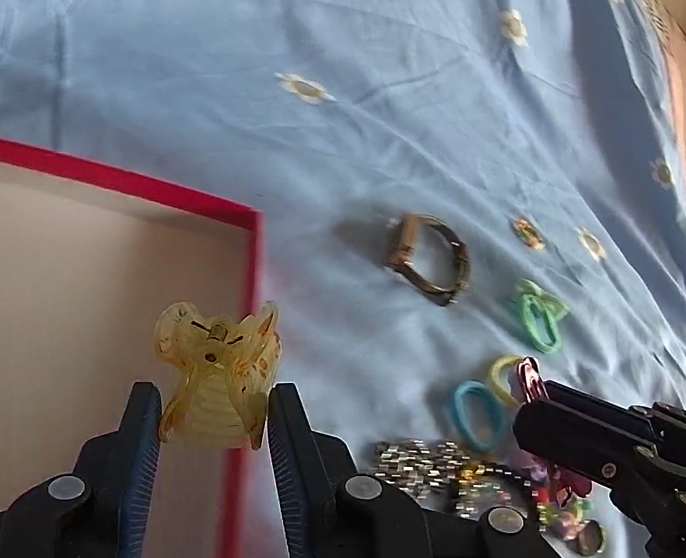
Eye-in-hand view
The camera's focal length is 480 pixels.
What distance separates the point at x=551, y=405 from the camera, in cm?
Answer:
14.7 cm
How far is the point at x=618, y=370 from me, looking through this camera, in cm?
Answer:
34.6 cm
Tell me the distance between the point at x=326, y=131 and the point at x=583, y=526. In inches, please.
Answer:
12.5 in
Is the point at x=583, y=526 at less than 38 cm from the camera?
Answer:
yes
